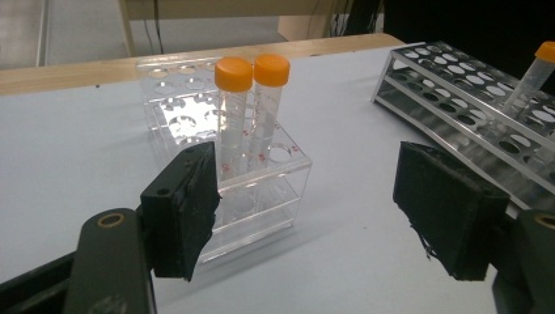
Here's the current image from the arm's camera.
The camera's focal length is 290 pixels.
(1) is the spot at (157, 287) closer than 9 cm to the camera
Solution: no
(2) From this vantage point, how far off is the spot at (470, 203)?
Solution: approx. 6.9 cm
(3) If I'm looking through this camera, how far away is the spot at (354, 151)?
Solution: approx. 30.6 cm
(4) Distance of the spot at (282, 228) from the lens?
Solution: approx. 22.5 cm
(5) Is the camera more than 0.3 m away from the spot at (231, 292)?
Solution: no
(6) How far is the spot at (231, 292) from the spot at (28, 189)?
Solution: approx. 17.9 cm
